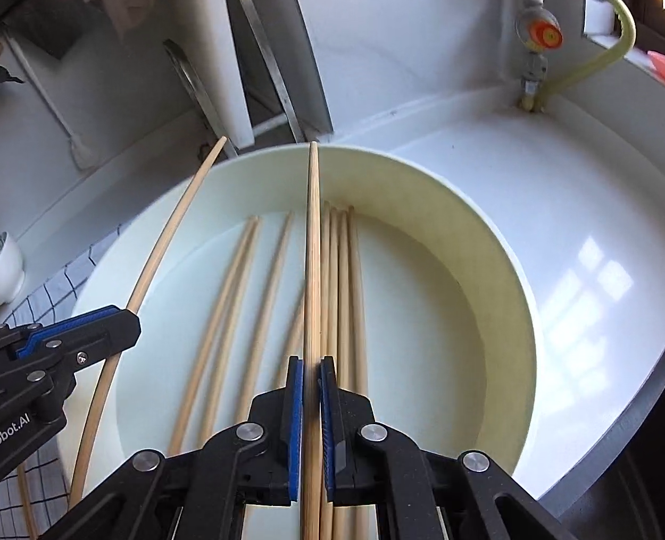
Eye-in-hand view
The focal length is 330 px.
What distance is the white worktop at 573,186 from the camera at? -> ~268mm
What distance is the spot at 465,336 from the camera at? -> ~185mm
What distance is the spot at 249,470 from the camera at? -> ~64mm
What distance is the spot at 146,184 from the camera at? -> ~408mm
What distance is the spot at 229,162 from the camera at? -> ~233mm
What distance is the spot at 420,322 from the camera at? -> ~196mm
